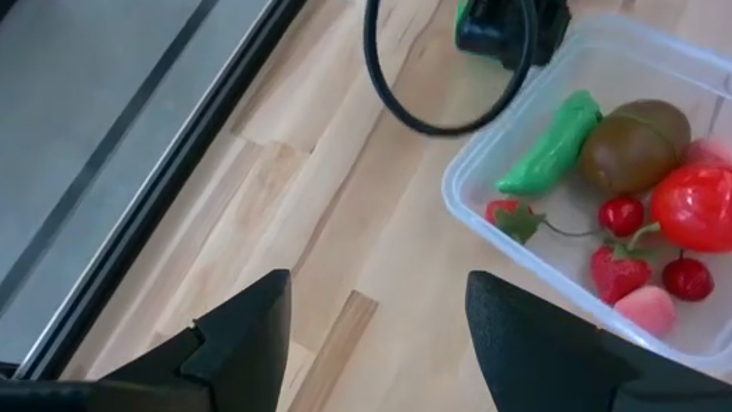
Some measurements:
Query: If the end effector travels 80 millimeters straight along where it's pointed, does it stop short of the brown kiwi-like ball seen at (638, 142)? (Y/N)
Result: Y
Query: Left or right: where is the brown kiwi-like ball seen at (638, 142) relative to the jaws? Tell me briefly.
Result: Right, as far as I can tell.
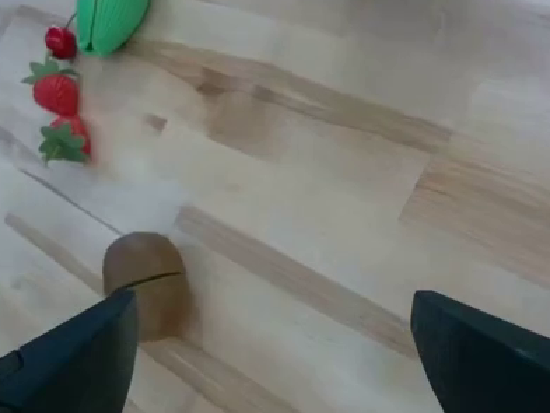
Query: If the end effector travels 200 millimeters straight along where it's pointed, does it stop short of the kiwi seen at (147, 273)? (Y/N)
Result: N
Query: Left or right: where is the kiwi seen at (147, 273) relative to the jaws? Tell me briefly.
Result: Left, as far as I can tell.
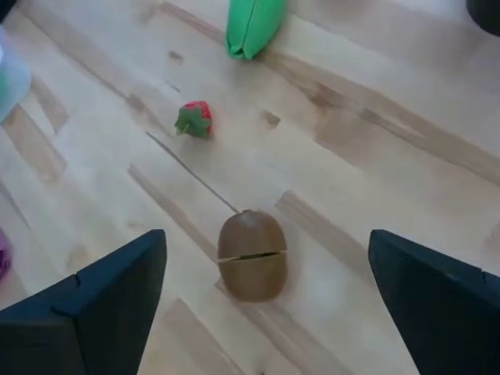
Query: If the end effector travels 180 millimeters straight along where it's pointed, does it stop short of the kiwi seen at (251, 255)? (Y/N)
Result: N
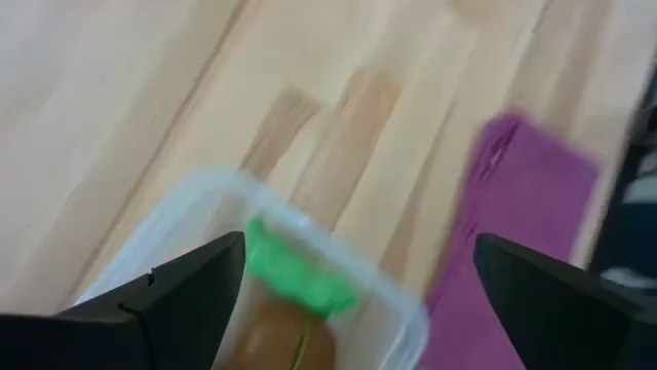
Query: If the end effector travels 100 millimeters straight along where it's pointed, does it stop short of the brown kiwi-like ball seen at (277, 334)? (Y/N)
Result: N
